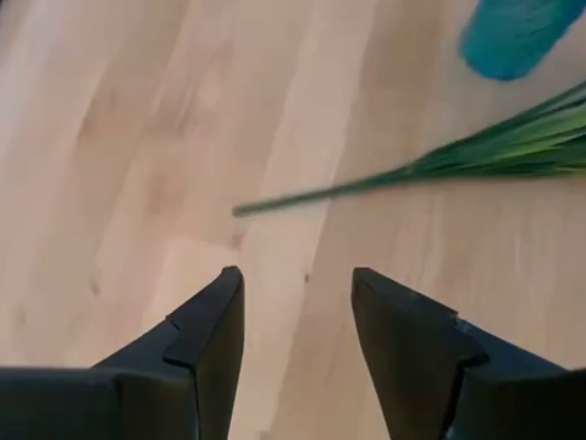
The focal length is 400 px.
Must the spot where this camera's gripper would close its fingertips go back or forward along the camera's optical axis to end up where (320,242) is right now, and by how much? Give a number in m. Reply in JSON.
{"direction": "forward", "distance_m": 0.148}

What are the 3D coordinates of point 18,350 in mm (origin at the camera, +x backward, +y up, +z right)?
(-246, -86, -182)

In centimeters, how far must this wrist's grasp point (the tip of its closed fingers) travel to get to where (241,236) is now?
15.6

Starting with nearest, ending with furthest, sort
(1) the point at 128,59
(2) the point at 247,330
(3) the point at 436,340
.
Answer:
(3) the point at 436,340, (2) the point at 247,330, (1) the point at 128,59

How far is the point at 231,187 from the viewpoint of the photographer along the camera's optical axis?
10.61 inches

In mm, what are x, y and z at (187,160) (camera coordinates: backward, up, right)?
(-275, 42, -75)

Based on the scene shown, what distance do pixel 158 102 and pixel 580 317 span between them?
1.014 feet

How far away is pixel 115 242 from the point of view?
0.860 feet

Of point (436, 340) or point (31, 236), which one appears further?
point (31, 236)

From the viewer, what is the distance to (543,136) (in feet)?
0.81

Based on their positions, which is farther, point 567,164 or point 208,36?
point 208,36

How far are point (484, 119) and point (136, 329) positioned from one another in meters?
0.27

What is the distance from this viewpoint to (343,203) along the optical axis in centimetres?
26.4

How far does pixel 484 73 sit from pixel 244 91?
0.17m

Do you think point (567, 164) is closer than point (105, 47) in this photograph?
Yes

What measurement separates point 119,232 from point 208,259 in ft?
0.22

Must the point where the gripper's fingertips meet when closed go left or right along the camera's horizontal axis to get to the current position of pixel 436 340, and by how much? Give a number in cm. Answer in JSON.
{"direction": "right", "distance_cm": 2.2}

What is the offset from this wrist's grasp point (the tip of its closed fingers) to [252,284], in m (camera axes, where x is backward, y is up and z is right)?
(-0.143, -0.021, -0.028)

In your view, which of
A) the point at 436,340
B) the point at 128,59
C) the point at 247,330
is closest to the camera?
the point at 436,340

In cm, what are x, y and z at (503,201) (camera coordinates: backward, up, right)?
(-26.2, 1.2, 13.4)

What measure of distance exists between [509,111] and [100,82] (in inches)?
11.66

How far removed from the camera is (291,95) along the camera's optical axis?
0.937 feet

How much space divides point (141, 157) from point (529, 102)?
271 millimetres

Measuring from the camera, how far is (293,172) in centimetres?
27.1

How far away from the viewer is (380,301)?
8.7 centimetres

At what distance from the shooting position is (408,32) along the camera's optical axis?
0.969ft

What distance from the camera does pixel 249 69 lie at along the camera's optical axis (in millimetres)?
292
